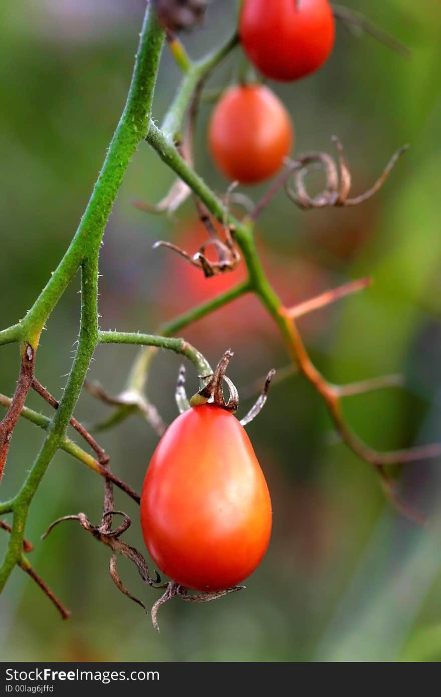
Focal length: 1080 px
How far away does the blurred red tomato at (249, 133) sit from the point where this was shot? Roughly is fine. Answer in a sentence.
From where the picture was taken, the blurred red tomato at (249, 133) is about 11 inches away.
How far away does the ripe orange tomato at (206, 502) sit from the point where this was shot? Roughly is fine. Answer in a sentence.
From where the picture was taken, the ripe orange tomato at (206, 502) is about 7 inches away.
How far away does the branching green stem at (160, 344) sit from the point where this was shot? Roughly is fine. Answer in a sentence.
From where the picture was taken, the branching green stem at (160, 344) is about 7 inches away.
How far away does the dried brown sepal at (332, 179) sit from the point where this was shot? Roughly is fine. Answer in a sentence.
From where the picture was taken, the dried brown sepal at (332, 179) is about 9 inches away.
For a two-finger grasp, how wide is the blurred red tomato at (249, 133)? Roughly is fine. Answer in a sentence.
The true width of the blurred red tomato at (249, 133) is 1 inch.
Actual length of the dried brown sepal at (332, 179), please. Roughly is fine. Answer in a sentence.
Based on the photo, the length of the dried brown sepal at (332, 179) is estimated at 1 inch.
